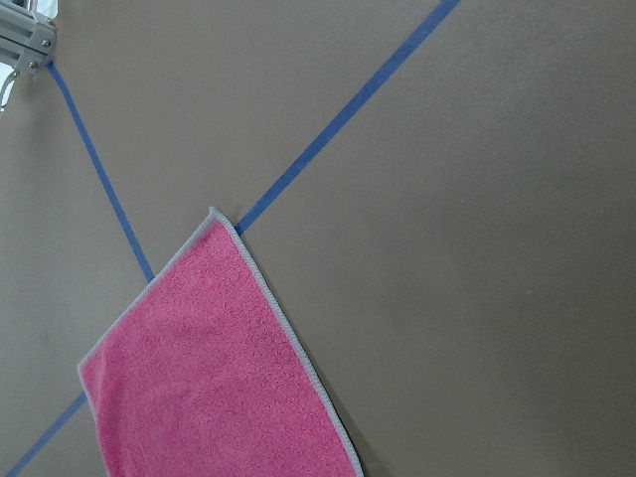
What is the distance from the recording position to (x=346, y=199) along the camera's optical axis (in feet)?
1.027

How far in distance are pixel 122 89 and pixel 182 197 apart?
0.153m

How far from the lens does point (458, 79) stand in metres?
0.277

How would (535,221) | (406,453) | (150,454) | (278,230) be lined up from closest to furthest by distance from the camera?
1. (535,221)
2. (406,453)
3. (278,230)
4. (150,454)

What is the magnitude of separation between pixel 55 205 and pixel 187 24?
25.8 cm

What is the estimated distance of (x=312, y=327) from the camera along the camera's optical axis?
318 millimetres

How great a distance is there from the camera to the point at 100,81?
0.490m

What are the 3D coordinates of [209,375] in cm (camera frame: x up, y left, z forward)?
(-10.9, 8.6, 36.1)

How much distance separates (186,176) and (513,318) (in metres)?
0.287

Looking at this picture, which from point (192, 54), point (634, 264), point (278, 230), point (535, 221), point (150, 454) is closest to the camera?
point (634, 264)

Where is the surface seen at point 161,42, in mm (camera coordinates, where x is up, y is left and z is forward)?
(187, 150, 439)

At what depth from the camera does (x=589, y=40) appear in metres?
0.241

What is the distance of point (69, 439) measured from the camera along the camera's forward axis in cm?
46.2

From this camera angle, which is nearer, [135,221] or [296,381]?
[296,381]

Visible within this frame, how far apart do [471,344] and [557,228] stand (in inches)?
3.10

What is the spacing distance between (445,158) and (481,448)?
16.7 centimetres

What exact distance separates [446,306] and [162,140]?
299 mm

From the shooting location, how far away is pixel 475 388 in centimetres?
25.7

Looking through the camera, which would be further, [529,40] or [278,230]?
[278,230]

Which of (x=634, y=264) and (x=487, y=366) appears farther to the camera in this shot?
(x=487, y=366)

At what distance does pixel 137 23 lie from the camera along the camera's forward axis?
0.462 meters

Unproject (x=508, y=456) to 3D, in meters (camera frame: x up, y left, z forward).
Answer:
(-0.118, -0.102, 0.245)

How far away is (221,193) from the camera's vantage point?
378 millimetres
